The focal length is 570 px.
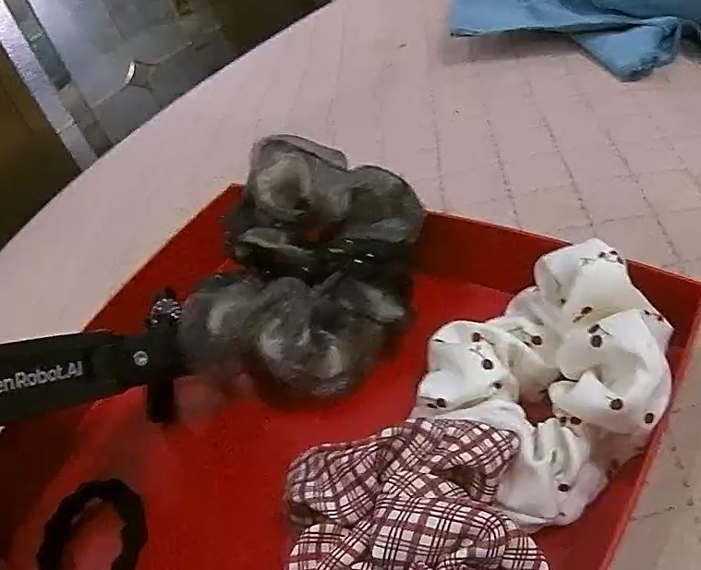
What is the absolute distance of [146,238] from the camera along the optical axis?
377mm

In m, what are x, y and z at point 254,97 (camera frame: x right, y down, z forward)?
(-0.094, -0.183, 0.521)

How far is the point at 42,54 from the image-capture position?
2.542 feet

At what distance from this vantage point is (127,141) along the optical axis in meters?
0.582

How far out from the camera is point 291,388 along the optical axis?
0.217 m

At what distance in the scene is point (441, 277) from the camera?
0.244 meters

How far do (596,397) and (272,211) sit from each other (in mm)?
136

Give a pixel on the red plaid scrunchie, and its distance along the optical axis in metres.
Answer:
[403,515], 0.126 metres

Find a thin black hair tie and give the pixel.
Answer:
(90,542)

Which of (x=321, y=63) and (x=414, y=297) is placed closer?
(x=414, y=297)

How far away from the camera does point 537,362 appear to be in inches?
6.46

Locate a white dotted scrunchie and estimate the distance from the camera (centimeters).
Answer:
(570, 377), 15.3 centimeters

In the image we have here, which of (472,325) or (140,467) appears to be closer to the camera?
(472,325)

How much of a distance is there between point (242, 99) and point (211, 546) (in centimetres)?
44.9

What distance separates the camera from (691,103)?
0.322 metres

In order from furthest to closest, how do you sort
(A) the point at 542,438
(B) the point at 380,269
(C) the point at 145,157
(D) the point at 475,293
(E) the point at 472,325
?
(C) the point at 145,157
(D) the point at 475,293
(B) the point at 380,269
(E) the point at 472,325
(A) the point at 542,438

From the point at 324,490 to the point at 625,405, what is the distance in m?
0.083

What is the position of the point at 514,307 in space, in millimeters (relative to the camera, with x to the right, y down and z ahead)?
(57, 7, 193)

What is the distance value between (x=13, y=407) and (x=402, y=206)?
0.483 feet

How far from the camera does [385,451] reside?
14.1 centimetres
